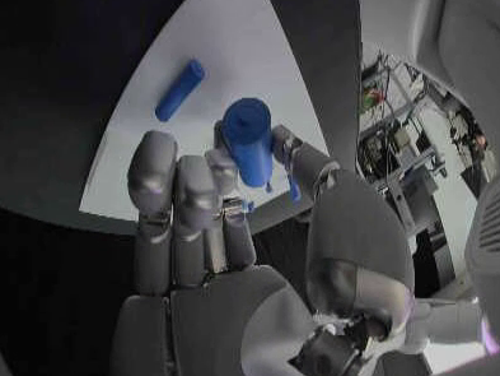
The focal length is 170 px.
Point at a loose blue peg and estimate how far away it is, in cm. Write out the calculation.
Pixel: (180, 91)
Edge pixels: (158, 118), (200, 63)
Span in the image = √((200 − 158)² + (118 − 63)²) = 69 px
Actual span ≈ 5.2 cm
Depth = focal length × actual span / span in the image = 170 × 5.2 / 69 = 12.8 cm
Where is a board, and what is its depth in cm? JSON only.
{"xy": [230, 29], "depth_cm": 10.6}
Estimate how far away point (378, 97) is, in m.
1.105
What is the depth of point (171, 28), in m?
0.092
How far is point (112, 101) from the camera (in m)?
0.117
